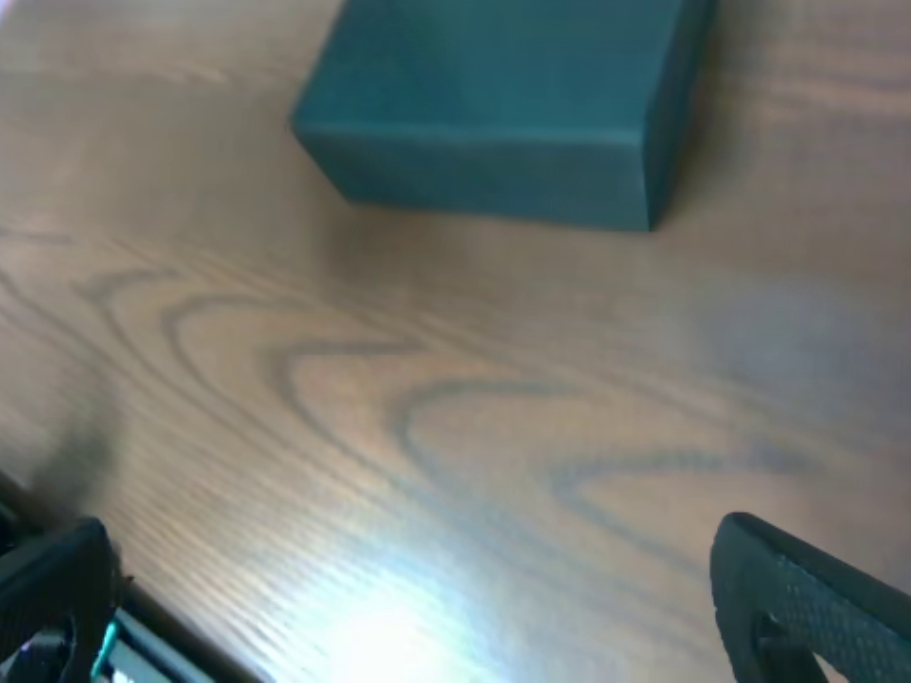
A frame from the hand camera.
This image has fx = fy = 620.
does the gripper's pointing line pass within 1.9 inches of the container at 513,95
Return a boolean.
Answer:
False
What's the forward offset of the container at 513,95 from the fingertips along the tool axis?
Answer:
249 millimeters.
